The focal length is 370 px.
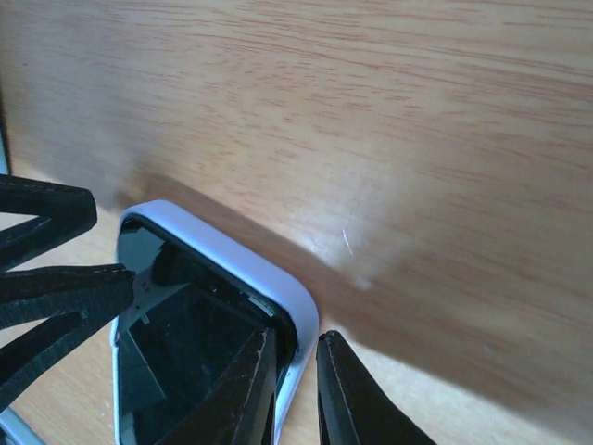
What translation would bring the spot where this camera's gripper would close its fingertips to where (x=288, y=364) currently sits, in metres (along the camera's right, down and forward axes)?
(-0.002, 0.005, 0.003)

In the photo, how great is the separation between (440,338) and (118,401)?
14.6 centimetres

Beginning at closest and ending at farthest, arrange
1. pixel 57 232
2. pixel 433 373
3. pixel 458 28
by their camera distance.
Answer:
pixel 458 28
pixel 433 373
pixel 57 232

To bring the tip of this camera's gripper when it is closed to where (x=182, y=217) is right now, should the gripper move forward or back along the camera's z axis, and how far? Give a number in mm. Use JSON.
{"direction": "forward", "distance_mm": 21}

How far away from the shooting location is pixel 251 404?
6.2 cm

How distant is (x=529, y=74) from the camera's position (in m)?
0.064

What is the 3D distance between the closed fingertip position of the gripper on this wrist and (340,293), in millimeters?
19

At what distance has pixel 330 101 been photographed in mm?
84

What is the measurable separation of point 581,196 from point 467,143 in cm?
2.2

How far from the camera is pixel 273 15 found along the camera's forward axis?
0.279ft

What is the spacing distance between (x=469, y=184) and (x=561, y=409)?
5.2 centimetres

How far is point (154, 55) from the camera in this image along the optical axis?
4.26 inches

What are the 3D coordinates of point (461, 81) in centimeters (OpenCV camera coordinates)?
(3.2, -2.7, 6.9)

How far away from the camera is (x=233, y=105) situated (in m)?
0.098

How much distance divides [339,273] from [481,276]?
3.4 centimetres

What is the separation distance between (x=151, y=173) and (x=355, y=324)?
83 millimetres

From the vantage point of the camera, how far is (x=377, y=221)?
8.7 centimetres

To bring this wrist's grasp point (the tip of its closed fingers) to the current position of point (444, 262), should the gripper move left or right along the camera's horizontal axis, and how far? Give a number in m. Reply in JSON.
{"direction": "right", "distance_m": 0.033}

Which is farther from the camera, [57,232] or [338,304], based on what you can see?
[57,232]

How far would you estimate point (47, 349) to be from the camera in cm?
10.2

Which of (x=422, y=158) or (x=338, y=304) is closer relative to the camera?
(x=422, y=158)

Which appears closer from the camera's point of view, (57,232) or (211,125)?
(211,125)

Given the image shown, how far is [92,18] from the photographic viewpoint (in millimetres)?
118

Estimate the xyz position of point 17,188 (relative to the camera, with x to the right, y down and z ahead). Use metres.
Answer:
(-0.090, -0.010, 0.117)

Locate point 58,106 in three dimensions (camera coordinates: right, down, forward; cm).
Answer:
(-9.3, -4.5, 14.2)

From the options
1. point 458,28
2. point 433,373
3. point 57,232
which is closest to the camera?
point 458,28

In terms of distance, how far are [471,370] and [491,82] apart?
64mm
